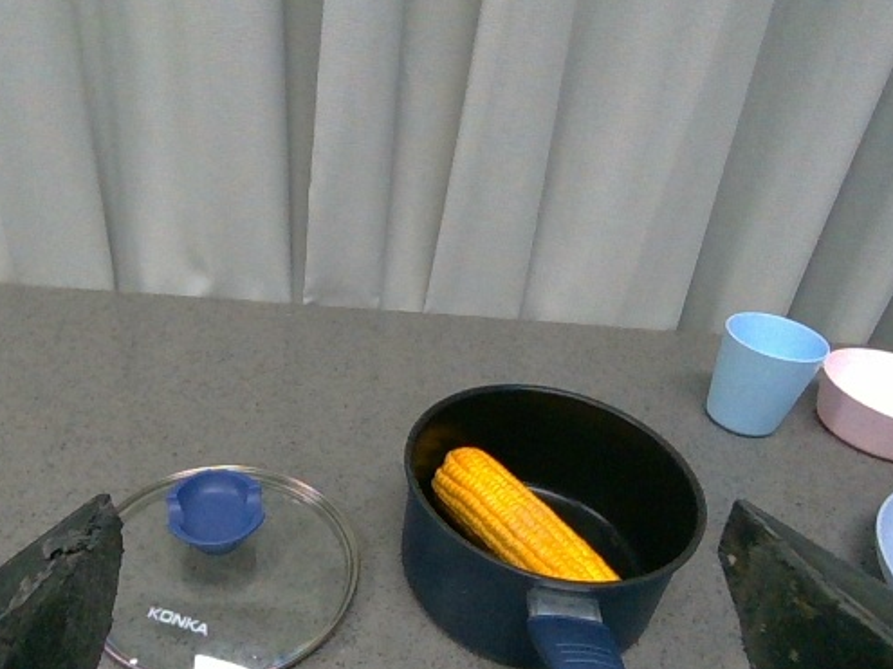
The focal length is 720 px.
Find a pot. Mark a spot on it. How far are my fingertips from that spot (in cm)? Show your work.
Where the fingertips would meet: pixel (422, 520), depth ≈ 10.2 cm
Pot: pixel (468, 586), depth ≈ 37.6 cm
Forward = object depth - fingertip depth = 37.6 - 10.2 = 27.4 cm
Right of the fingertips ≈ 5.2 cm
Down from the fingertips ≈ 8.5 cm
Straight-line distance = √(forward² + right² + down²) = √(27.4² + 5.2² + 8.5²) = 29.2 cm
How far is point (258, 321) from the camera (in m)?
0.705
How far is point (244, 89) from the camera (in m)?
0.619
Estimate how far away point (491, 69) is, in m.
0.589
